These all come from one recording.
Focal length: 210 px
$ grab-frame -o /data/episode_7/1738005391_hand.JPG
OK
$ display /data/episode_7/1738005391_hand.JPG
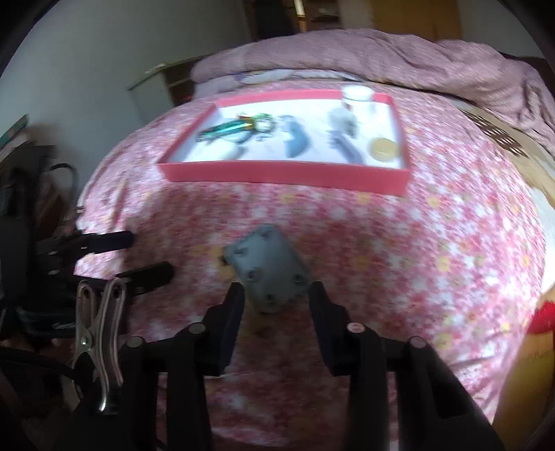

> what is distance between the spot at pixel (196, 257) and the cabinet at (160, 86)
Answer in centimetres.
151.4 cm
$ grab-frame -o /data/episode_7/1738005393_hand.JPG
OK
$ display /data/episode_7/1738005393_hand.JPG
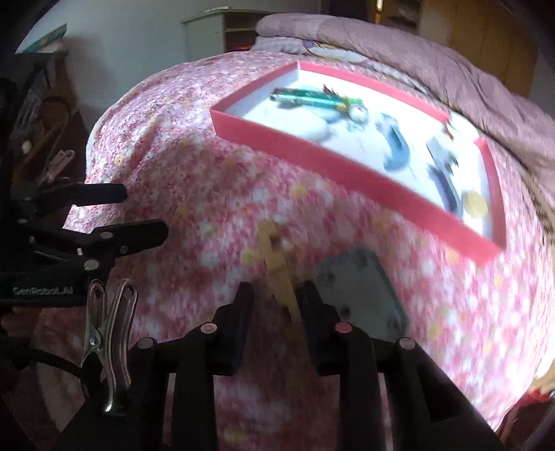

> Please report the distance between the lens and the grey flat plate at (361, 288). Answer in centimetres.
11.9 cm
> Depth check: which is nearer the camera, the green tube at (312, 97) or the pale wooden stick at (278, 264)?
The pale wooden stick
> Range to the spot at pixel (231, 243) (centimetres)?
14.0 cm
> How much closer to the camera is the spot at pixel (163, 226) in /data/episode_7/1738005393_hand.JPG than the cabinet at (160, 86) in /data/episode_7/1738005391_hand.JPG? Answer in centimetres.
90.3 cm
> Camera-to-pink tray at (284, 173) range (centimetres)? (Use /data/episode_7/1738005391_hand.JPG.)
18.6 cm
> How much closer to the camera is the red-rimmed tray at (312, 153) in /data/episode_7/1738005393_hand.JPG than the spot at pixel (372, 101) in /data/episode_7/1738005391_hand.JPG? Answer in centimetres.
6.8 cm
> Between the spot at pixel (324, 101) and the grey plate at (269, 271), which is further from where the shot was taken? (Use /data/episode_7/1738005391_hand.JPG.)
The spot at pixel (324, 101)
